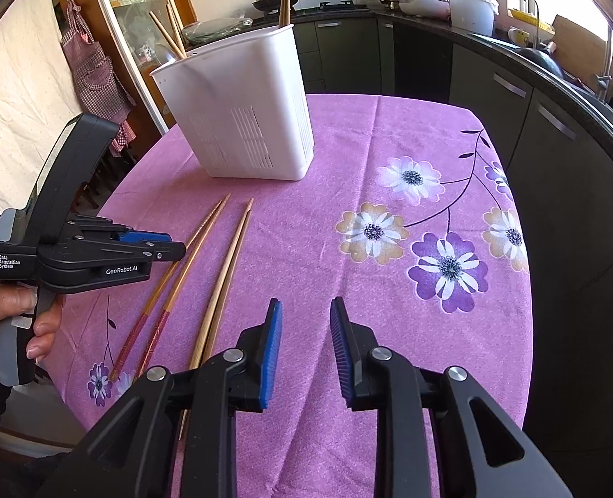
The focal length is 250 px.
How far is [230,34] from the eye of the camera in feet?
3.665

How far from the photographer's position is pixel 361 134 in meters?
0.295

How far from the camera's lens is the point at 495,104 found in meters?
0.480

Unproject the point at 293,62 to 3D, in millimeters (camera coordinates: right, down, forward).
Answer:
(-10, -160, 174)

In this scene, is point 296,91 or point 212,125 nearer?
point 296,91

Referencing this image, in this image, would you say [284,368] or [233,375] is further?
[284,368]

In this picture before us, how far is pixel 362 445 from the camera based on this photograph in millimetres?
123

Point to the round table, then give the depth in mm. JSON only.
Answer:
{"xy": [387, 148], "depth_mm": 271}

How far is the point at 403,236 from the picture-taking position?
204mm

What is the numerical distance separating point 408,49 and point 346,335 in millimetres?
1357

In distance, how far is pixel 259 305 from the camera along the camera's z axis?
0.192 metres

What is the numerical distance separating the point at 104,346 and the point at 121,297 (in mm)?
60

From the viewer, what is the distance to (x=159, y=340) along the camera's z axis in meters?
0.186

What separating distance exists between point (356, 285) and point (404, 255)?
0.047m

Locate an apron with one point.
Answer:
[95,78]

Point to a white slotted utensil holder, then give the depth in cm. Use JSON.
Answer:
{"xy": [239, 111], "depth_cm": 19.7}

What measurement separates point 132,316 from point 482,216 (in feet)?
1.175

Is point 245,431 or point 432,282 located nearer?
point 245,431

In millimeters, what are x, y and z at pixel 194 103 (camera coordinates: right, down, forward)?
(-107, -139, 196)

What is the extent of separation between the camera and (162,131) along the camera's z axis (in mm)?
1062
